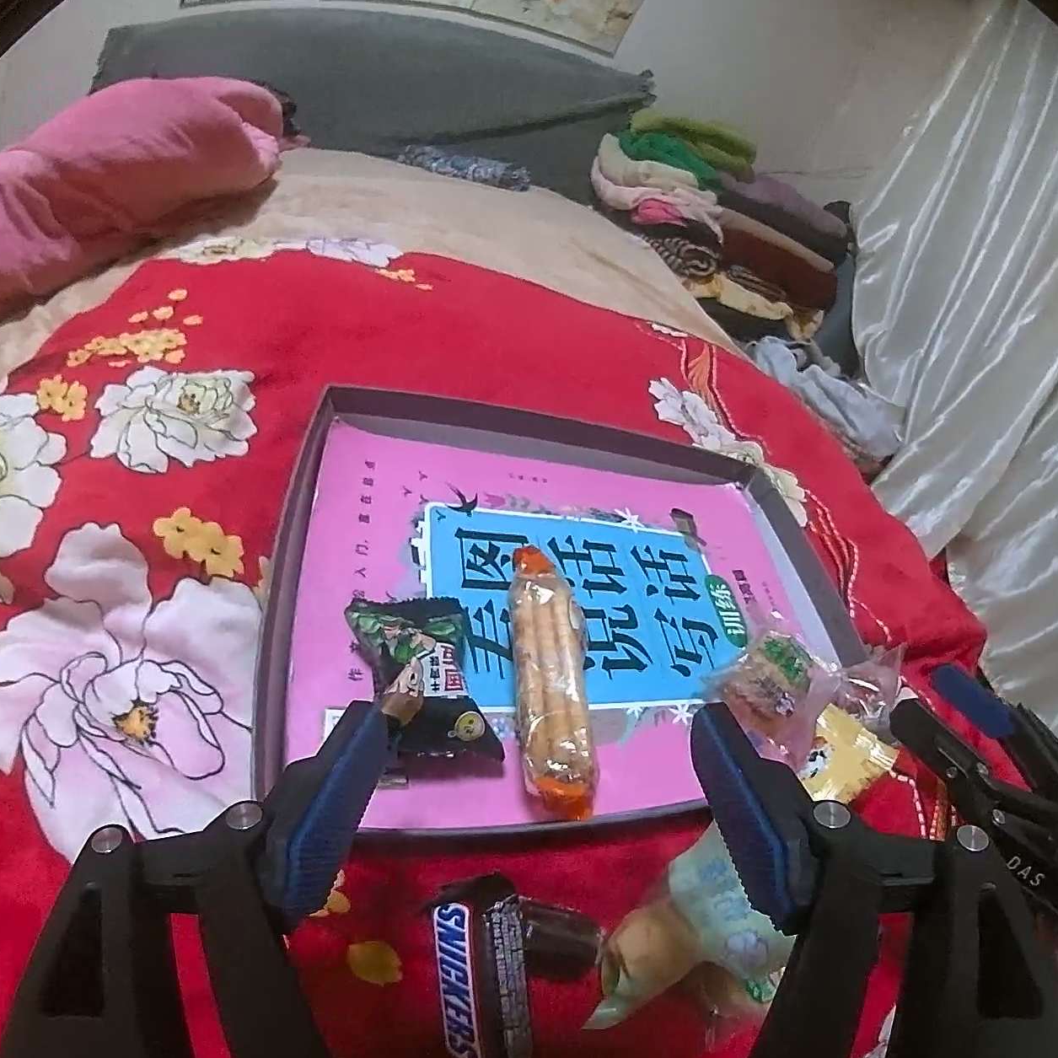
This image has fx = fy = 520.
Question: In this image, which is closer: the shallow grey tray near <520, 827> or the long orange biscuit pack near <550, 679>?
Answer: The shallow grey tray is nearer.

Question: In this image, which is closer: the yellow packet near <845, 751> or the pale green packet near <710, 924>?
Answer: The pale green packet is nearer.

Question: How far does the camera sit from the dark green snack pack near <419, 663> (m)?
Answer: It's 0.172 metres away.

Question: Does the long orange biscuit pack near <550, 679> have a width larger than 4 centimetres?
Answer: no

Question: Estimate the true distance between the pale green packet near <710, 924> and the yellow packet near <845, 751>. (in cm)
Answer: My estimate is 8.9 centimetres.

